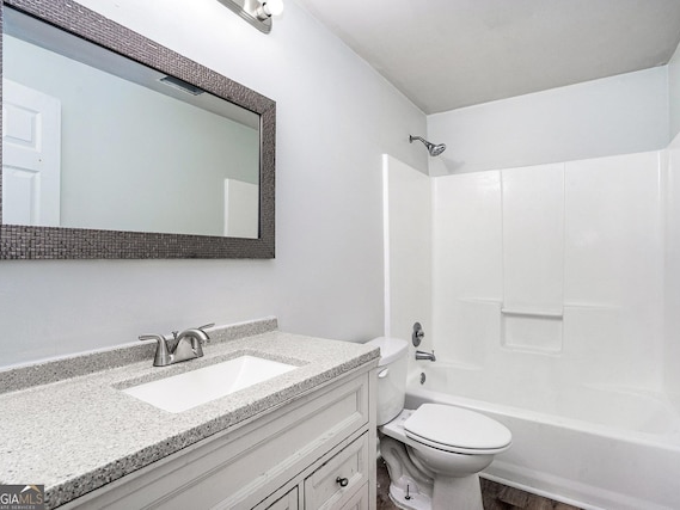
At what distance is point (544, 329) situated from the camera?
2514mm

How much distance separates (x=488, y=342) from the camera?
2668 millimetres

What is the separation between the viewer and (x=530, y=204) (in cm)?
257

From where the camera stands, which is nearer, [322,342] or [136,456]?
[136,456]

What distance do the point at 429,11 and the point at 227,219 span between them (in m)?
1.37

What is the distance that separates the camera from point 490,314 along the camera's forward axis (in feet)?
8.78

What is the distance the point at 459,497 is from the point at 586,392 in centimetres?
129

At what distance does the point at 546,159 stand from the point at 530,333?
127cm

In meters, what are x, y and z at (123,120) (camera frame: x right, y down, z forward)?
(-0.63, -0.39, 1.07)

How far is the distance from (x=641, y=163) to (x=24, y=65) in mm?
2988

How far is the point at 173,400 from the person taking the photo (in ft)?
3.32

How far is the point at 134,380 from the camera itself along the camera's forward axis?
94 cm

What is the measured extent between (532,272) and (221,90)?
231 centimetres

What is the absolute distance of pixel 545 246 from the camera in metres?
2.52

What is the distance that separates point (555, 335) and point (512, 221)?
851 mm

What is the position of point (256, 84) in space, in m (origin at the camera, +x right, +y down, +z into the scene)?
(-0.33, -0.68, 1.45)

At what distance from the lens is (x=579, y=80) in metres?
2.41

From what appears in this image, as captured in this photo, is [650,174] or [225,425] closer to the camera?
[225,425]

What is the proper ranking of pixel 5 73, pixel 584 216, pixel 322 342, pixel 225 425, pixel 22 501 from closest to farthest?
pixel 22 501
pixel 225 425
pixel 5 73
pixel 322 342
pixel 584 216

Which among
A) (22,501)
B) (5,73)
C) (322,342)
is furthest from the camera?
(322,342)

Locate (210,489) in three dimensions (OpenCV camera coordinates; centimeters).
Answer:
(-25, 45, 71)

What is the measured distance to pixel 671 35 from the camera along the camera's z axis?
188 cm

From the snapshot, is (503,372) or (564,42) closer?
(564,42)
